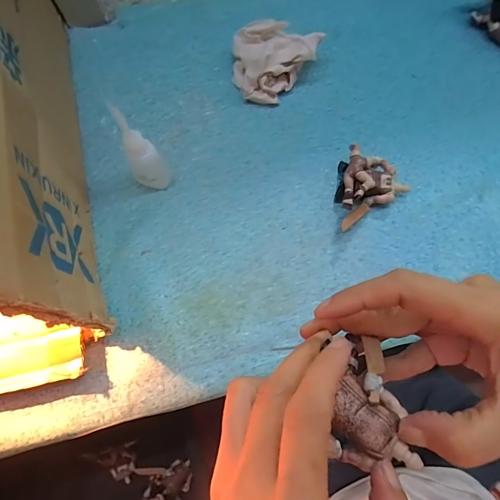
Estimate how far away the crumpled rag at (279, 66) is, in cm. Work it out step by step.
Edge pixels: (233, 37), (324, 36)
Actual size: about 8.7 cm
Size in pixels = sqrt((324 - 233)^2 + (37 - 36)^2) = 91 px
Focal length: about 360 px
Depth = focal length * actual size / size in pixels = 360 * 8.7 / 91 = 34.4 cm
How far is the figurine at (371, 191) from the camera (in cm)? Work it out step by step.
Edge pixels: (341, 230), (408, 187)
Actual size: about 6.9 cm
Size in pixels = sqrt((408 - 341)^2 + (230 - 187)^2) = 80 px
Depth = focal length * actual size / size in pixels = 360 * 6.9 / 80 = 31.1 cm
